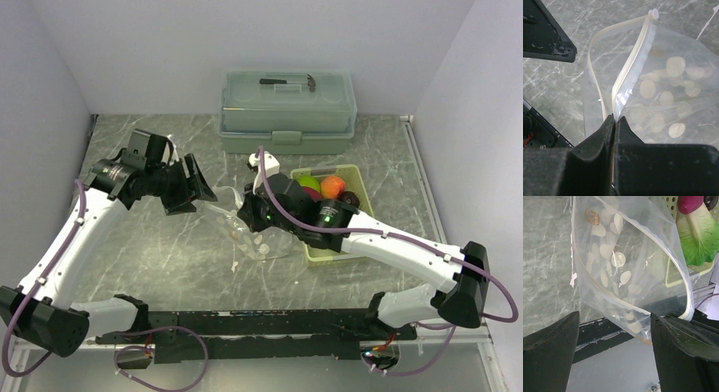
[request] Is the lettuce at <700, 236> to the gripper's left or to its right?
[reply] Right, as far as I can tell.
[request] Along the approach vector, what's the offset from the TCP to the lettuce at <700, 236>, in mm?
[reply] Roughly 287 mm ahead of the tips.
